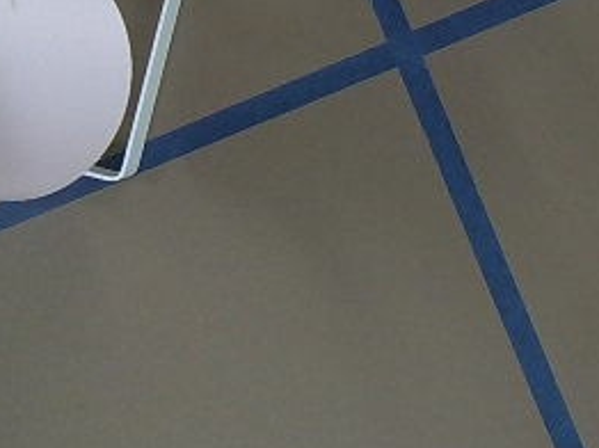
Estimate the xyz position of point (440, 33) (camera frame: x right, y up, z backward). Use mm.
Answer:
(50, 68, -375)

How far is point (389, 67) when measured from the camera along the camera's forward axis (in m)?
0.380

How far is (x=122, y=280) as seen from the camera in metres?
0.410

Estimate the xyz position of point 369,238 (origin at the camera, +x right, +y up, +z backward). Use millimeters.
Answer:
(25, -5, -390)

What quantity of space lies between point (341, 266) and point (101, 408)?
104mm

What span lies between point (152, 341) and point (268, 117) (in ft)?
0.307

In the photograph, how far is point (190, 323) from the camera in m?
0.408

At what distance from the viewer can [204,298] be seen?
0.405 metres

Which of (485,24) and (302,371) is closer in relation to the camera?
(485,24)

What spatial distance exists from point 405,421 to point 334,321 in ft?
0.148

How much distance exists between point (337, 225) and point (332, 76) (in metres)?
0.054

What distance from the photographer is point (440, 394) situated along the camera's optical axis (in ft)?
1.292

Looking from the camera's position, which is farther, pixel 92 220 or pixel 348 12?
pixel 92 220

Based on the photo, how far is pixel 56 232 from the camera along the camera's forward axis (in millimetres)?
413

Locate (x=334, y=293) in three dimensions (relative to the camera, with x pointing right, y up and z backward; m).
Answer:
(0.013, -0.025, -0.396)

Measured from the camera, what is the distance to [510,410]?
1.278 feet

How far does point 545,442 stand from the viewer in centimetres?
38.9

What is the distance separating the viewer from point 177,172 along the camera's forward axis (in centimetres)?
40.1

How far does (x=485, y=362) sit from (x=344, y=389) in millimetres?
53

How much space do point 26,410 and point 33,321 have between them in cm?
3.4

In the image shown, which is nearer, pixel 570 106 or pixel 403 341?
pixel 570 106
